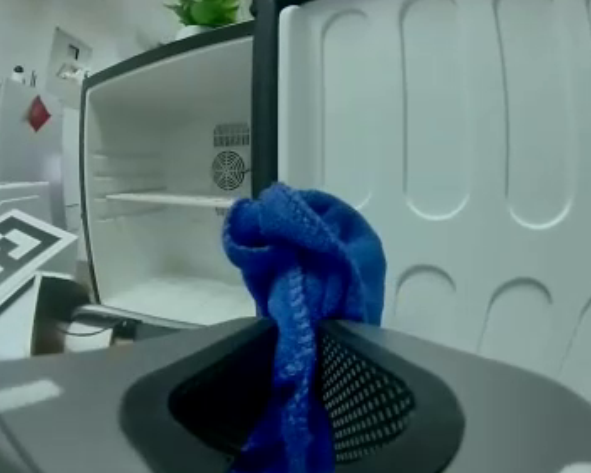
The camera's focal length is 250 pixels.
Operator: how far away is the point at [391, 24] from the camera in this shot
Robot: In this image, the depth of the point at [391, 24] is roughly 12.5 cm.
Operator: Which is nearer to us in this shot, the point at [270, 275] or the point at [68, 148]?
Robot: Measured from the camera, the closer of the point at [270, 275] and the point at [68, 148] is the point at [270, 275].
Operator: Where along the depth axis is the point at [479, 59], counting from the camera?
Robot: The range from the camera to the point at [479, 59] is 10.4 cm.
Operator: Does the point at [436, 258] fall at a range of less than 30 cm from the camera?
Robot: Yes
Operator: Compare the depth of the point at [383, 229] and the point at [457, 187]; which is closer to the camera?
Robot: Comparing how far the point at [383, 229] and the point at [457, 187] are from the camera, the nearer is the point at [457, 187].
